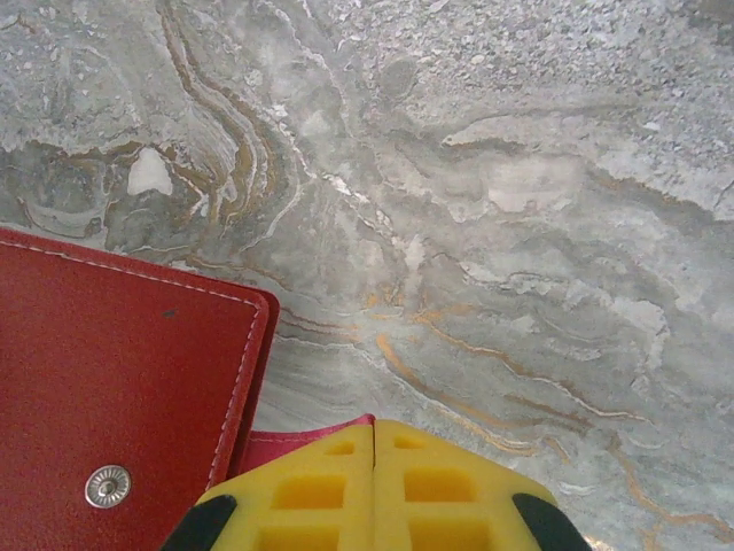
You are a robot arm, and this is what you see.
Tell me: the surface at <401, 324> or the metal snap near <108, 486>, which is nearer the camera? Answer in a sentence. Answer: Of the surface at <401, 324> and the metal snap near <108, 486>, the shallower in depth is the metal snap near <108, 486>.
